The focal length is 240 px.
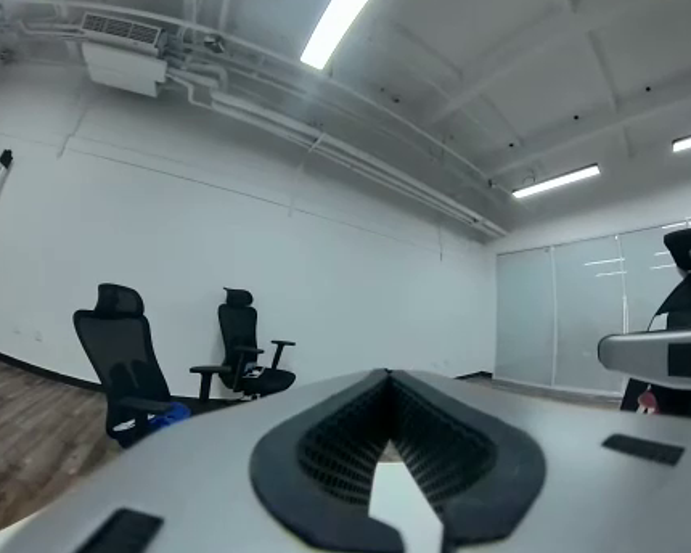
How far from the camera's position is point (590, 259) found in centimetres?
252.5

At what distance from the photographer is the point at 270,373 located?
81.06 inches

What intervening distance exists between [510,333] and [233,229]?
14.564ft

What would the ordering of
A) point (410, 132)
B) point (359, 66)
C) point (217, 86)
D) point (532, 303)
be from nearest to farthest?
1. point (217, 86)
2. point (359, 66)
3. point (410, 132)
4. point (532, 303)

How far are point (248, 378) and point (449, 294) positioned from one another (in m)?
3.071

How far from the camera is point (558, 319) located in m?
2.896

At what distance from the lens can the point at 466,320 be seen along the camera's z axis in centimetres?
383.5

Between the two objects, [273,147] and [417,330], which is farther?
[417,330]

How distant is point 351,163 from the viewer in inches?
98.72

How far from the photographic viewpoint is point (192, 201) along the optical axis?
209.3 centimetres

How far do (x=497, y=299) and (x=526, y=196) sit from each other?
204.1 cm

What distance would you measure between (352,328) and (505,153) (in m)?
3.517

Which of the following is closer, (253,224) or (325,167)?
(253,224)

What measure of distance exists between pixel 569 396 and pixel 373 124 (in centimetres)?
455.5

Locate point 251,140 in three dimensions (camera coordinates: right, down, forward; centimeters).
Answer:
(-107.0, -145.5, 238.7)

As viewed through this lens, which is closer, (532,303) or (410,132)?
(410,132)

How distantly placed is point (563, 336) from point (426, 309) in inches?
88.57

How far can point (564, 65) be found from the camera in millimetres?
1358

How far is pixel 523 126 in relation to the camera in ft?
7.918

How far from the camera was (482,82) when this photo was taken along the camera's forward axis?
1.824 meters

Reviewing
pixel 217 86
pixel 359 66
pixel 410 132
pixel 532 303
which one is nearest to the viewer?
pixel 217 86

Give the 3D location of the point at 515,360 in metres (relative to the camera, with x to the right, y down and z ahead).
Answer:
(2.849, 1.527, 3.458)

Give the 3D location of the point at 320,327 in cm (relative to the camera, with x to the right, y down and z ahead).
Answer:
(-27.5, 55.0, 264.2)
